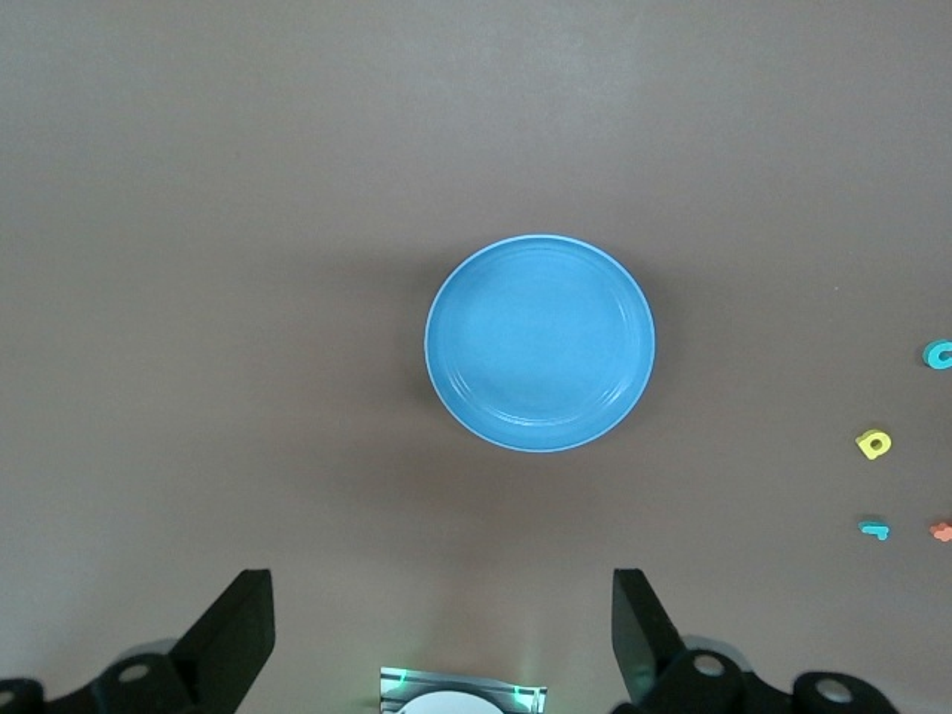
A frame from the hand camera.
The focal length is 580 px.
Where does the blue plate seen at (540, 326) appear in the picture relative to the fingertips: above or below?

The blue plate seen at (540, 326) appears above the fingertips in the picture.

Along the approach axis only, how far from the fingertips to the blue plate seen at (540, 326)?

The blue plate seen at (540, 326) is 35.3 centimeters ahead.

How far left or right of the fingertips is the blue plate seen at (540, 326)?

6.3 centimeters to the right.

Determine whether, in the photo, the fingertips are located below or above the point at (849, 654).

In the photo, the fingertips are above the point at (849, 654).

